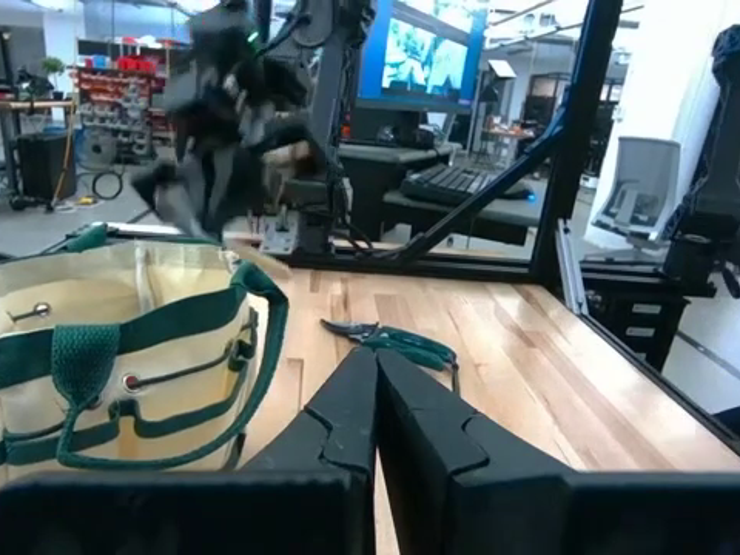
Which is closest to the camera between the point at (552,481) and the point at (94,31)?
The point at (552,481)
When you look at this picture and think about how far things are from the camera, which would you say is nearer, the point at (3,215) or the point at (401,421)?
The point at (401,421)
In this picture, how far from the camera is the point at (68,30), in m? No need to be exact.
Roughly 3.57m
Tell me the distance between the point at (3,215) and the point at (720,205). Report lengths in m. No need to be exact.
Roughly 3.48m
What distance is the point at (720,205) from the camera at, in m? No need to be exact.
Roughly 0.79m
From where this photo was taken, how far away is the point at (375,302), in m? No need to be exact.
Roughly 0.63m
